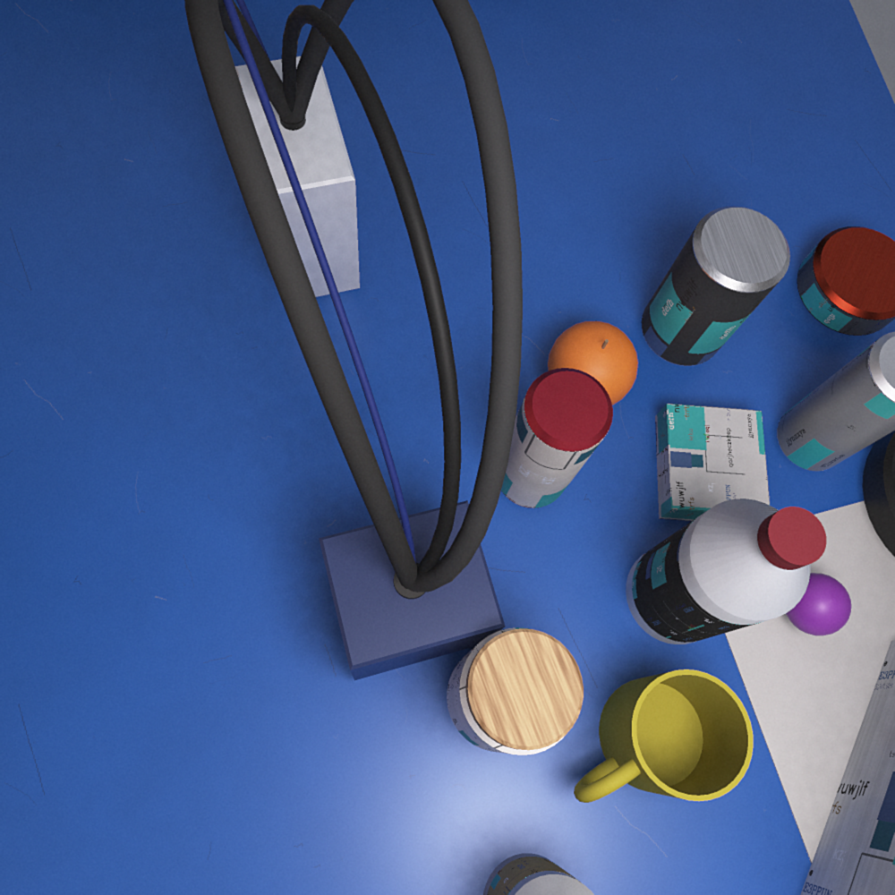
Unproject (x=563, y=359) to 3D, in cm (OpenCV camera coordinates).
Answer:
(8.2, -6.3, 58.4)

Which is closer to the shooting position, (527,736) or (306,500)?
(527,736)

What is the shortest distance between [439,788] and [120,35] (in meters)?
0.664

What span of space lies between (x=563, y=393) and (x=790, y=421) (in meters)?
0.224

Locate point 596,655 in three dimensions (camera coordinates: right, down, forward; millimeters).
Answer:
(103, 143, 566)

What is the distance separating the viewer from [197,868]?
50.4 centimetres

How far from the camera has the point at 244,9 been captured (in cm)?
46.9

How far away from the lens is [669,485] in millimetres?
583

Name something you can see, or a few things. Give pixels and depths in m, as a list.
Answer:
- bottle (725, 571): 0.443 m

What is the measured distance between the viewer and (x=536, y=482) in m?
0.537

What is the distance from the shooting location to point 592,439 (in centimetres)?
47.4

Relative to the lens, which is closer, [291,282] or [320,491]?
[291,282]

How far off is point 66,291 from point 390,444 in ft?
0.901

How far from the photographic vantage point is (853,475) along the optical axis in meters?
0.626

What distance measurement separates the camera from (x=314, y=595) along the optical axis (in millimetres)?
564

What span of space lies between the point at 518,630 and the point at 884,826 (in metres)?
0.250

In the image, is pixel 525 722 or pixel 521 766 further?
pixel 521 766

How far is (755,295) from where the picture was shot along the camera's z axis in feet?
1.774
